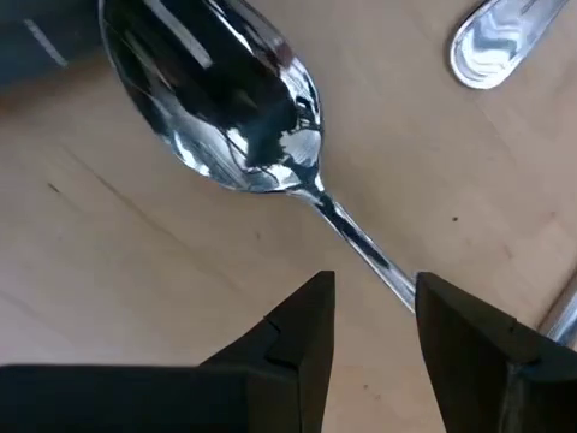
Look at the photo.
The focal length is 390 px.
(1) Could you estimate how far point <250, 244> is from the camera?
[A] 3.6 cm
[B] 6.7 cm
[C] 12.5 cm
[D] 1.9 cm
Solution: C
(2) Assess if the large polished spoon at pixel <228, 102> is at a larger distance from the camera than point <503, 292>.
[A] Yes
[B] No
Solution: B
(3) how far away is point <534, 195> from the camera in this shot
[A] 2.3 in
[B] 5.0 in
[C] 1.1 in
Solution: B
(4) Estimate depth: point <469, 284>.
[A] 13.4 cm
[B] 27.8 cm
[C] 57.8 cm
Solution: A
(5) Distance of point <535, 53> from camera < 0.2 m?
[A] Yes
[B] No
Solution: A
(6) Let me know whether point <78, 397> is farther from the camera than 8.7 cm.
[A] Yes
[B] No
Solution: B
